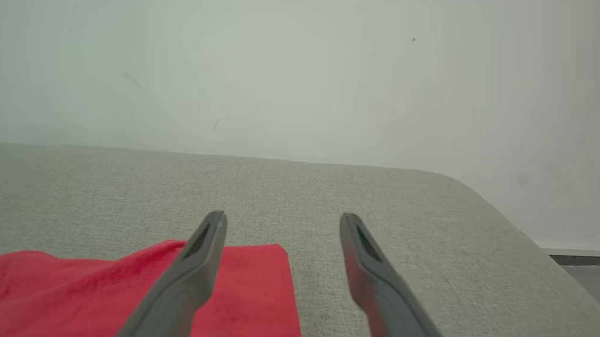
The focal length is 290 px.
Query: In the actual world, the point at (97, 195) is how far from the point at (544, 290), in inches? Round it. Reply in plain English.
Result: From the point at (97, 195) to the point at (544, 290) it is 18 inches.
Query: What's the 3D distance the point at (37, 185) to the point at (173, 90), in inches? Round it. Reply in plain English.
Result: The Euclidean distance from the point at (37, 185) to the point at (173, 90) measures 13 inches.
Query: What is the true 3D distance from the point at (284, 33) to the point at (53, 26), in inches? Round it. Reply in plain English.
Result: The Euclidean distance from the point at (284, 33) to the point at (53, 26) measures 18 inches.
